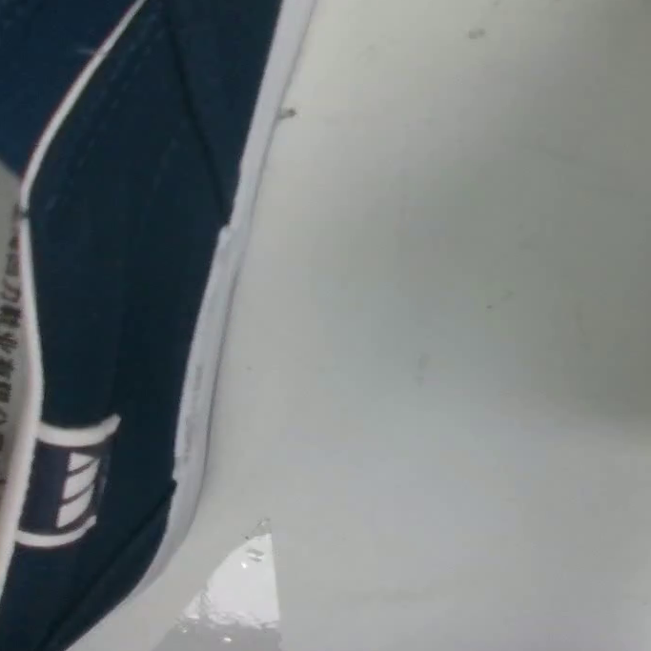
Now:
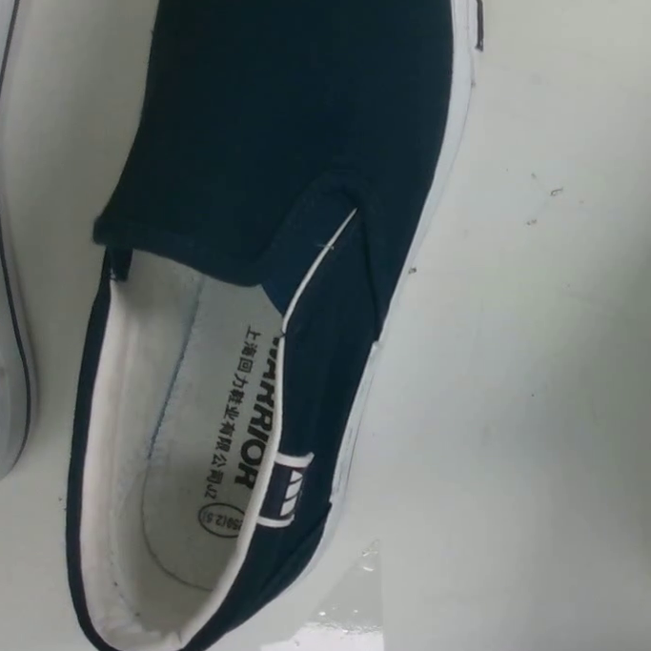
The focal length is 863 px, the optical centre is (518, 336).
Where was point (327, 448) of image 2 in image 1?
[150, 402]
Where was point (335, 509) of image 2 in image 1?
[184, 488]
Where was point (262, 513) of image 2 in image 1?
[23, 525]
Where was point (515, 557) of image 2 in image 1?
[464, 533]
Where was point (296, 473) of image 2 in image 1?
[81, 455]
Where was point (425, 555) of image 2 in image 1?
[335, 534]
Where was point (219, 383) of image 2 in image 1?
out of view
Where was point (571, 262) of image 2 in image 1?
[540, 97]
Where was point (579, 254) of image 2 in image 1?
[552, 83]
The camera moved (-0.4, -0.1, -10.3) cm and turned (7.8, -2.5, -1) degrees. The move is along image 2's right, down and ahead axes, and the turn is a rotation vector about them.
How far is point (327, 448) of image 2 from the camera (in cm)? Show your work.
In image 1: (150, 402)
Lens distortion: small
Corrected for the turn = (150, 402) rotated by (-7.8, 2.5, 1) degrees = (185, 514)
Disparity in x = 185 - 327 = -142 px
Pixels from centre = 185 - 518 = -333 px
Depth = (focal length * move right - pixels from centre * move ahead) / disparity = (863 * (-0.4) - (-333) * (-10.3)) / (-142) = (-345.2 - 3429.9) / (-142) = -3775.1 / (-142) = 26.6 cm
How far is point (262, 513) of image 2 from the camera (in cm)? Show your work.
In image 1: (23, 525)
Lens distortion: small
Corrected for the turn = (23, 525) rotated by (-7.8, 2.5, 1) degrees = (50, 638)
Disparity in x = 50 - 262 = -212 px
Pixels from centre = 50 - 518 = -468 px
Depth = (focal length * move right - pixels from centre * move ahead) / disparity = (863 * (-0.4) - (-468) * (-10.3)) / (-212) = (-345.2 - 4820.4) / (-212) = -5165.6 / (-212) = 24.4 cm
